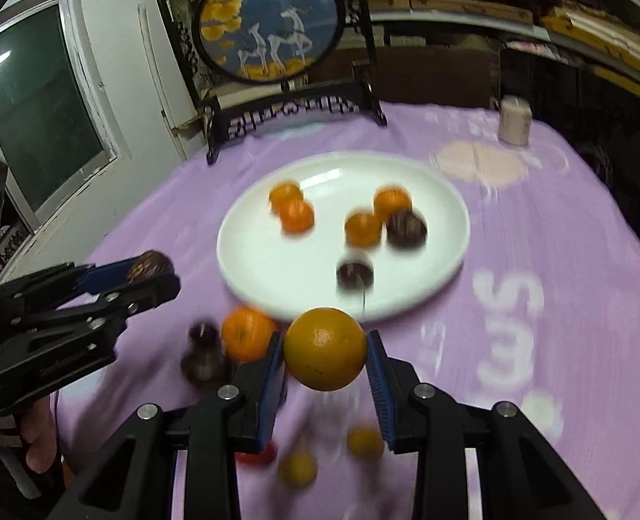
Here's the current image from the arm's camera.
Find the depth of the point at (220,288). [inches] Its depth is about 11 inches.
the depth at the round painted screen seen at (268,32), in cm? It's roughly 42 centimetres from the lens.
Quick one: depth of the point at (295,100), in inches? 21 inches from the camera.
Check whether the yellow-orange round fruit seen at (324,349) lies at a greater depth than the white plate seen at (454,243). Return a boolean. False
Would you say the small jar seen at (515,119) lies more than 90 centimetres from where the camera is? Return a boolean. False
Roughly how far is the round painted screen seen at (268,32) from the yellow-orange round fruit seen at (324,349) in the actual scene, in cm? Roughly 60 centimetres in a straight line.
